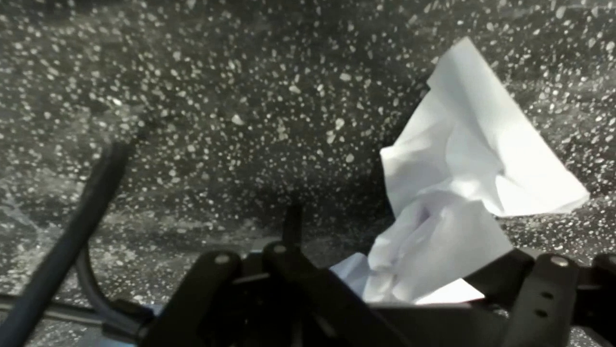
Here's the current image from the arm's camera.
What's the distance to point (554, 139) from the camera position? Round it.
around 15 cm
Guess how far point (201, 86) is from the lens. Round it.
around 12 cm
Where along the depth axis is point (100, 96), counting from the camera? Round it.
around 12 cm
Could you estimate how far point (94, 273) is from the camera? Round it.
around 17 cm
